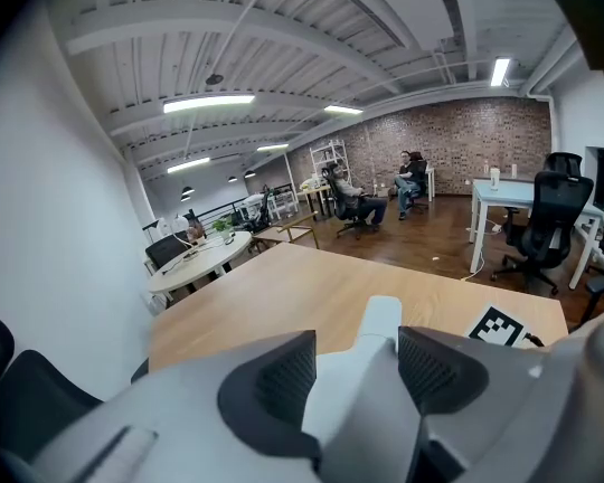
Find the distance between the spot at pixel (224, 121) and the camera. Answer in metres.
3.341 m.
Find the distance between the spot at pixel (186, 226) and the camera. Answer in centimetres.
130.4 cm.
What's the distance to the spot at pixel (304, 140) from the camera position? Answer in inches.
201.0 in.
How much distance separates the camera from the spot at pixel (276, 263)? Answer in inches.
31.4 in.
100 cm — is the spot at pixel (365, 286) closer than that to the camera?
Yes.
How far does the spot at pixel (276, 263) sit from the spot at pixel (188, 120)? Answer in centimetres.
375.9 cm.
